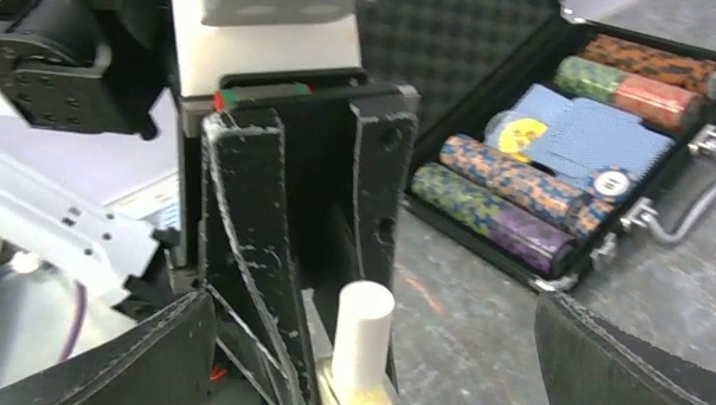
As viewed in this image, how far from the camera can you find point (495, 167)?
564mm

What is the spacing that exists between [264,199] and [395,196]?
0.046 m

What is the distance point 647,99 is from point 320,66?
1.476 ft

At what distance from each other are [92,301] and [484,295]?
467 mm

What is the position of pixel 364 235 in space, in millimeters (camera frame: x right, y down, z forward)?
(3, 11, 201)

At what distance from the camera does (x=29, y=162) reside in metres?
0.755

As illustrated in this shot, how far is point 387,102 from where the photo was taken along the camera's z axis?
0.193 m

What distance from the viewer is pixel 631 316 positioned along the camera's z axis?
18.35 inches

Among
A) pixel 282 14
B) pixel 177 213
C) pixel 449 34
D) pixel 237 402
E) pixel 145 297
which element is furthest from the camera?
pixel 177 213

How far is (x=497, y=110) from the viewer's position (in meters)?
0.635

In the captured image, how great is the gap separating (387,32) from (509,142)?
0.166m

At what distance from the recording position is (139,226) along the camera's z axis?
0.492 metres

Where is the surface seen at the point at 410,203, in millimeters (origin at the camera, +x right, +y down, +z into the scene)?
(53, 2, 600)

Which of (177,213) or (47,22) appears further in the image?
(177,213)

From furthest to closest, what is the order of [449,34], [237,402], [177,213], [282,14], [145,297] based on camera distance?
[177,213], [449,34], [237,402], [145,297], [282,14]

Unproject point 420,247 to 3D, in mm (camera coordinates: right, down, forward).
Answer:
(63, 44, 593)

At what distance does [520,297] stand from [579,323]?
415mm

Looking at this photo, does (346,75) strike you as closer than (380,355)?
No

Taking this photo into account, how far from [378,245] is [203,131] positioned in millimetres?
68

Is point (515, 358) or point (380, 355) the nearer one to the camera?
point (380, 355)

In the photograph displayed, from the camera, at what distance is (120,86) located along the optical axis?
0.886 ft

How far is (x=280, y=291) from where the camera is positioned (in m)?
0.191

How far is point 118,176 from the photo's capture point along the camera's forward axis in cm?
81.4
